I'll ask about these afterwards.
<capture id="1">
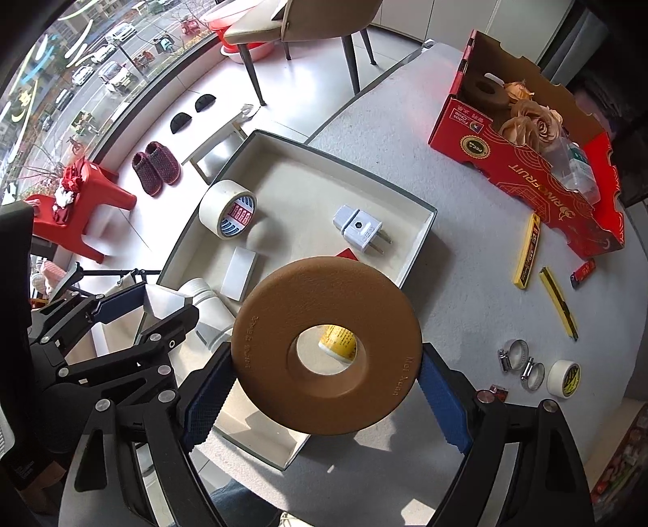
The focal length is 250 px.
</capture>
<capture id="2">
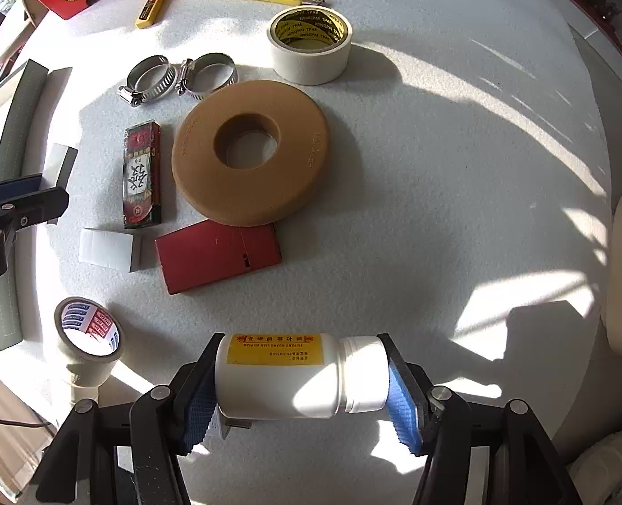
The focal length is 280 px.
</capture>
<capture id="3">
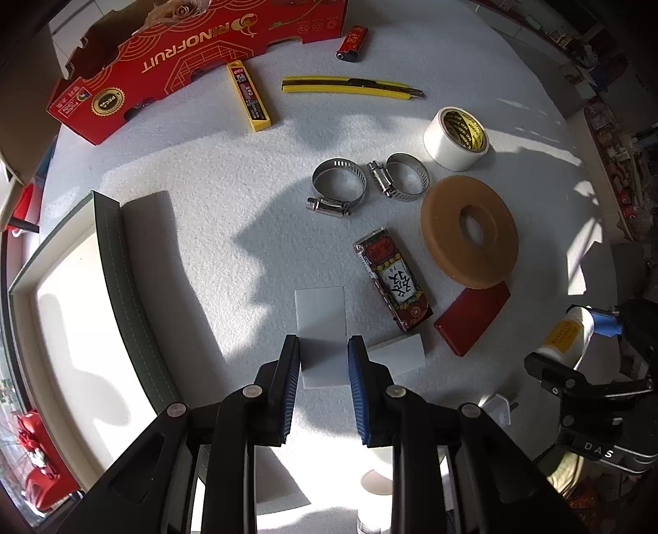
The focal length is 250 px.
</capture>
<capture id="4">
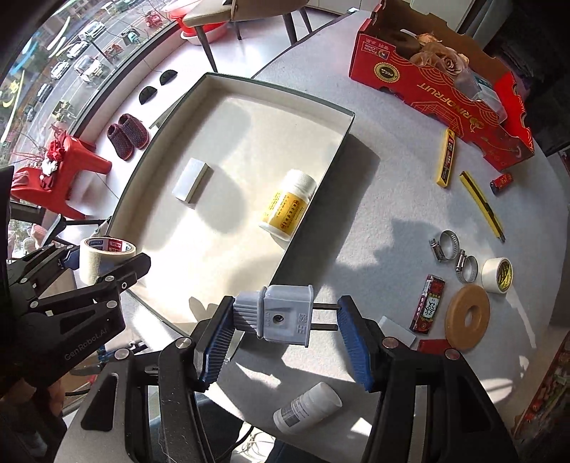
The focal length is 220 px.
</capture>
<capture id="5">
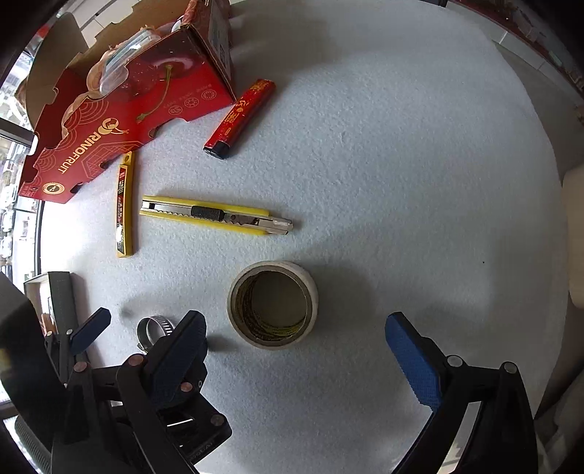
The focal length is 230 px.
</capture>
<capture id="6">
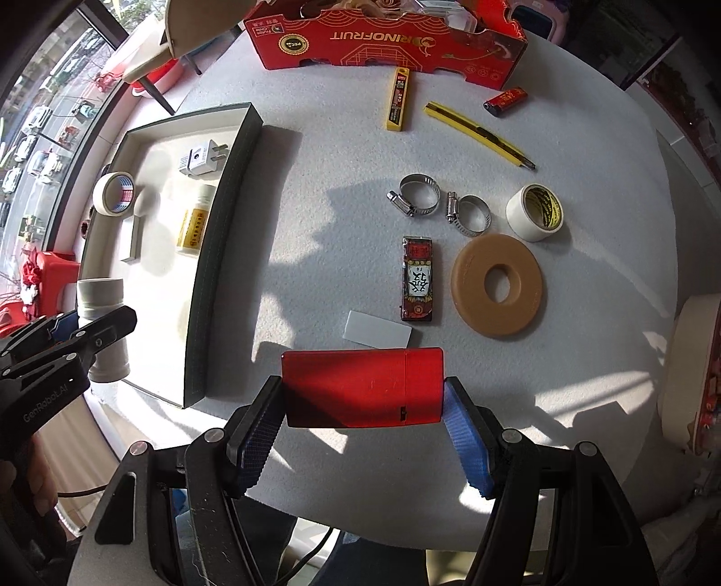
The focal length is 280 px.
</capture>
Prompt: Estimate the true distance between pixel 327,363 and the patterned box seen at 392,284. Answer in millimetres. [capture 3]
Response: approximately 92 mm

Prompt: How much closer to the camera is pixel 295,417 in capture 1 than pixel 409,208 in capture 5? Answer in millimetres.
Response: 35 mm

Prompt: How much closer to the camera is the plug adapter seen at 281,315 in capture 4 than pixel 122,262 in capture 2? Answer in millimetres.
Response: 58 mm

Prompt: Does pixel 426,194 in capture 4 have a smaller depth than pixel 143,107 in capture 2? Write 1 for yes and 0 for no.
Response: 0

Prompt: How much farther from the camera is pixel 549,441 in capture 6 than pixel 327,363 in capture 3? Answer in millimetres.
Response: 91 mm

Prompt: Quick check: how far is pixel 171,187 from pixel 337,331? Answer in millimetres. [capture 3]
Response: approximately 188 mm

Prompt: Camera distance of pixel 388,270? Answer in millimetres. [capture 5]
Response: approximately 133 mm

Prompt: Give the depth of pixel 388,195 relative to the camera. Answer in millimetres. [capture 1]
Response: approximately 220 mm

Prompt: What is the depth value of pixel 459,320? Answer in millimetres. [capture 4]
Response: approximately 188 mm

